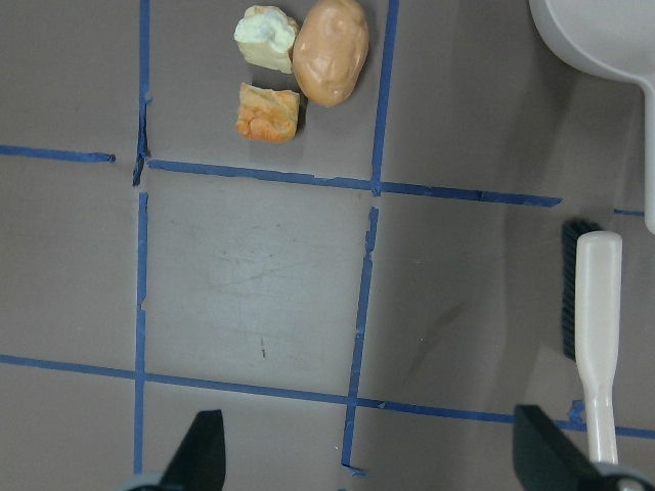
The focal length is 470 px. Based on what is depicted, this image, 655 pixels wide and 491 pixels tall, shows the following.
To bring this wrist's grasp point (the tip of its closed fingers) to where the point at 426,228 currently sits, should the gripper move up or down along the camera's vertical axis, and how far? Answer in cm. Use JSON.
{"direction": "up", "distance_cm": 7.7}

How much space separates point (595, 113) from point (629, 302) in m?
0.195

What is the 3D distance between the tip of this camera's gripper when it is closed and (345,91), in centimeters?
33.2

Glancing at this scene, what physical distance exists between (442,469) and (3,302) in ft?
1.731

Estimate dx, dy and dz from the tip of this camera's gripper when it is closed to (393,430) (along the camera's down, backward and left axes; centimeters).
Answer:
(14.7, -37.0, -5.8)

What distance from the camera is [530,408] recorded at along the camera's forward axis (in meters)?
0.139

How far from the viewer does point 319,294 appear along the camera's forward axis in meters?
0.505

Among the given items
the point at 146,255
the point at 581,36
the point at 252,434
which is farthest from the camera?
the point at 252,434

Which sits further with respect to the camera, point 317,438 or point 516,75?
point 317,438

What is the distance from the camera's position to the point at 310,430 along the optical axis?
21.13 inches

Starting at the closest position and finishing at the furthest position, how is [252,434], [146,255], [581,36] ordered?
[581,36]
[146,255]
[252,434]

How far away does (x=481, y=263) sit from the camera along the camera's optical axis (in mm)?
488

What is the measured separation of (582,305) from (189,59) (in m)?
0.442

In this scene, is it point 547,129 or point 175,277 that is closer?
point 547,129

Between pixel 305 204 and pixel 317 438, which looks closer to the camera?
pixel 305 204

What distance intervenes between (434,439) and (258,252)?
0.937 ft

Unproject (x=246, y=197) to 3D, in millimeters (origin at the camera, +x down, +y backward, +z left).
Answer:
(-51, -490, 87)

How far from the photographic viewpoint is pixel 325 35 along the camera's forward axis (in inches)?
15.95

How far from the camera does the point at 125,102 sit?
47.9 centimetres

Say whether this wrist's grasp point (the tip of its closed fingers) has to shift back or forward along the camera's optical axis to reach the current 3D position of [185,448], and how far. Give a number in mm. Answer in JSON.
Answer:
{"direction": "back", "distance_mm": 40}

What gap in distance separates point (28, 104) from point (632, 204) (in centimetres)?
61.7

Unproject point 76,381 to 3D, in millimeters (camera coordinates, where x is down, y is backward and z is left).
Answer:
(153, -543, 291)

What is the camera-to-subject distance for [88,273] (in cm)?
51.7

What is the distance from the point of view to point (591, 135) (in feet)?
1.500

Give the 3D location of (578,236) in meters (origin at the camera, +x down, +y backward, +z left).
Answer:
(-0.010, -0.459, -0.240)

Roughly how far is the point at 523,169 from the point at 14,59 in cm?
52.1

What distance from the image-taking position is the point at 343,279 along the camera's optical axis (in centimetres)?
50.1
